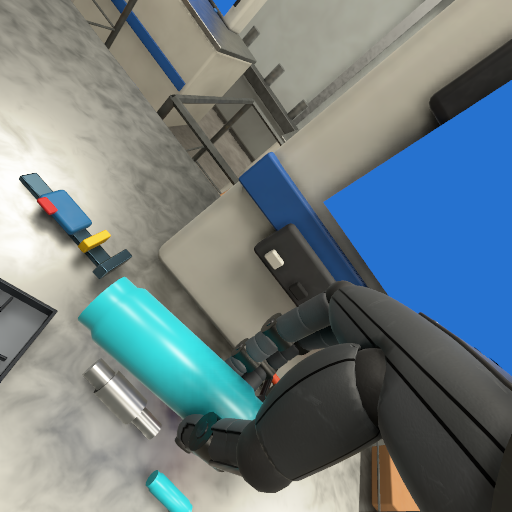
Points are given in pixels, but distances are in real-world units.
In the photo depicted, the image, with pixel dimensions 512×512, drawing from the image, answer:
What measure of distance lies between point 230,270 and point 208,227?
0.11 m

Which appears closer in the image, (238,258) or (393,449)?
(393,449)

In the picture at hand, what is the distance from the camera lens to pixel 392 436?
2.39 inches

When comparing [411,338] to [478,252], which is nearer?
[411,338]

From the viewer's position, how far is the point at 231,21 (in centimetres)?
228.9

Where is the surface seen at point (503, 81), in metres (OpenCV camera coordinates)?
(0.304, -0.215, 0.365)

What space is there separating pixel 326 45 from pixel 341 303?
15.921ft

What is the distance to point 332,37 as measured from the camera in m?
3.89

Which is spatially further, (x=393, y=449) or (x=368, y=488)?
(x=368, y=488)

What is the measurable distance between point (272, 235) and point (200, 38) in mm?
2045

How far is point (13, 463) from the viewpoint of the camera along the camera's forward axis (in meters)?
0.39

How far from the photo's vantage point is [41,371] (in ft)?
1.52

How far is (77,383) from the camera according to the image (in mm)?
490

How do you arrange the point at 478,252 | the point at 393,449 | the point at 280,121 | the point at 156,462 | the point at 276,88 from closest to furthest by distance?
1. the point at 393,449
2. the point at 478,252
3. the point at 156,462
4. the point at 280,121
5. the point at 276,88

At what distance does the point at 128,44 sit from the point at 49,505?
2.65 meters

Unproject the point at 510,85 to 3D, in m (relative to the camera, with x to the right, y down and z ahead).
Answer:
(0.310, -0.208, 0.362)

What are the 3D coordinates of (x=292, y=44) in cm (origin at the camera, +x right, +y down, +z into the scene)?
(50.1, -290.1, 406.6)

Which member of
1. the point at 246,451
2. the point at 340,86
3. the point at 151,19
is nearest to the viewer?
the point at 246,451

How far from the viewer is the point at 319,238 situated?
1.779ft

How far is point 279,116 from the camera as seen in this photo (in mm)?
3311

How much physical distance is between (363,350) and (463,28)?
0.49 m

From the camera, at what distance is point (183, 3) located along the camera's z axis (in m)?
1.93

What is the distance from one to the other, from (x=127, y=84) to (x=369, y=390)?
1196mm
